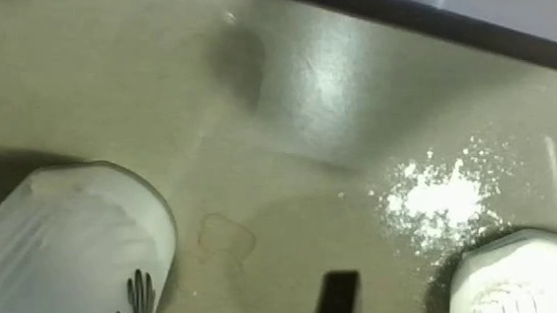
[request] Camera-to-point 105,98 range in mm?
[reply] ~323 mm
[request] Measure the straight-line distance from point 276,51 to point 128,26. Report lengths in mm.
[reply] ~56 mm
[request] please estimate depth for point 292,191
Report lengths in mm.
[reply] ~334 mm
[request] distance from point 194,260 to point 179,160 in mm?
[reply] ~54 mm
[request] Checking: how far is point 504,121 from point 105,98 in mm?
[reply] ~163 mm
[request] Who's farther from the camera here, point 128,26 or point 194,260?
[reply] point 194,260
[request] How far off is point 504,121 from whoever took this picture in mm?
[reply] ~305 mm
